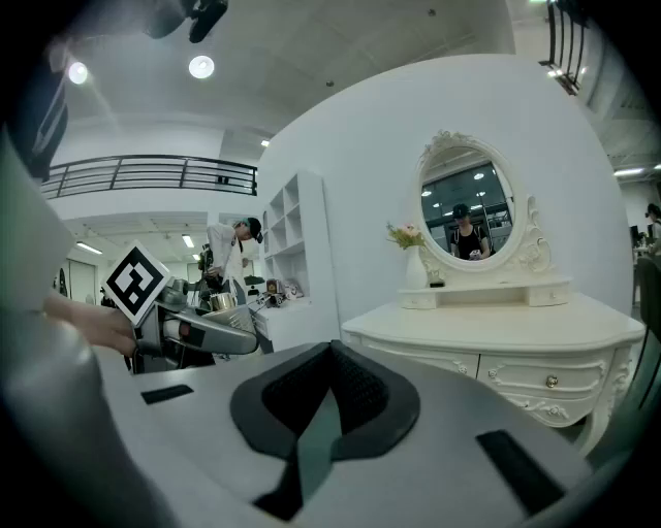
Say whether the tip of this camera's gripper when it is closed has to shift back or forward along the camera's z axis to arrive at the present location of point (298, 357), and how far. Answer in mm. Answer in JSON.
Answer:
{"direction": "back", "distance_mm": 28}

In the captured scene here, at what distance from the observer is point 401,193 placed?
2.727 feet

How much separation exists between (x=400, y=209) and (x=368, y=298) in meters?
0.61

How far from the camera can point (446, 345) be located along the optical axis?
31.8 centimetres

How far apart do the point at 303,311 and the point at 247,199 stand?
345.1 cm

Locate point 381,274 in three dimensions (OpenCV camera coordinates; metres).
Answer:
(0.322, 0.068, 0.971)

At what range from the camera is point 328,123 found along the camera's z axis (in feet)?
4.11

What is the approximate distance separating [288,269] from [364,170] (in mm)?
1263

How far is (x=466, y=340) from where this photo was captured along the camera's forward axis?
0.978 ft

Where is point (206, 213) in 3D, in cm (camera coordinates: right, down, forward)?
(-271.9, -109.4, 277.8)

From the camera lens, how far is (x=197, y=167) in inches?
105.90

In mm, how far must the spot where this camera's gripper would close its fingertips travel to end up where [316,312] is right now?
1102

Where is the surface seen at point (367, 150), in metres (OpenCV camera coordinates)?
(0.261, -0.833, 0.975)

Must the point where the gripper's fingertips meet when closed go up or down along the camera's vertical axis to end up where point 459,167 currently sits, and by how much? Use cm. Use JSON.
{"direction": "up", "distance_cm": 53.7}

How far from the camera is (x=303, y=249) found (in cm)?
139.0

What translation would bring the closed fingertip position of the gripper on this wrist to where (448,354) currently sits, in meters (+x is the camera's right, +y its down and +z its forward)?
(0.310, 0.180, 0.207)

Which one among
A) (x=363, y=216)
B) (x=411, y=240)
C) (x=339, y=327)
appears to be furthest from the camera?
(x=339, y=327)

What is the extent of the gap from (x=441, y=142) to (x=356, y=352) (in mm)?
970

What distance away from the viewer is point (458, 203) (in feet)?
2.04

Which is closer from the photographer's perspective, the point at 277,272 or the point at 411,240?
the point at 411,240

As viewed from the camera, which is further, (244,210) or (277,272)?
(244,210)

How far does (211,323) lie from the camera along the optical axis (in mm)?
138

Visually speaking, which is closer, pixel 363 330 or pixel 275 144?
pixel 363 330

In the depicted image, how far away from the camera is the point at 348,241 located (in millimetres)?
1165

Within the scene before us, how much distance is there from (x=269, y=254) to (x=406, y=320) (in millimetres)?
1601

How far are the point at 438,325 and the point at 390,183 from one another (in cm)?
83.1

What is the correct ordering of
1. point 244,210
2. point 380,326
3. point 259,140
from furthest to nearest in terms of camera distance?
1. point 259,140
2. point 244,210
3. point 380,326
